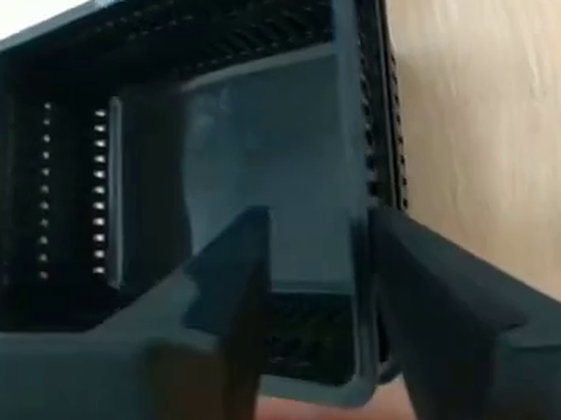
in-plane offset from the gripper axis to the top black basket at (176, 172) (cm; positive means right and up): -5, -3
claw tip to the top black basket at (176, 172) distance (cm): 12
